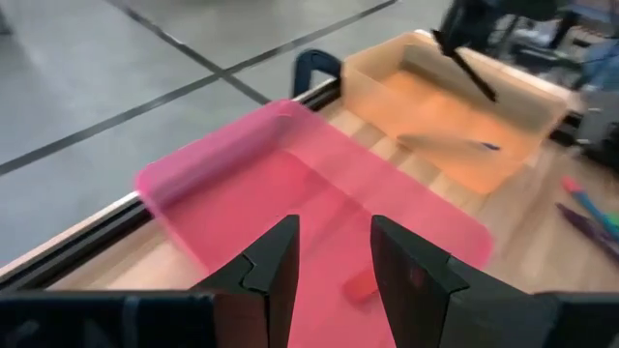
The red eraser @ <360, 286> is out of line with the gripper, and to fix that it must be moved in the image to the left.
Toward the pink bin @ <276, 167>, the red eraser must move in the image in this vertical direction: up.
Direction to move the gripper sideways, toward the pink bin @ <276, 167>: left.
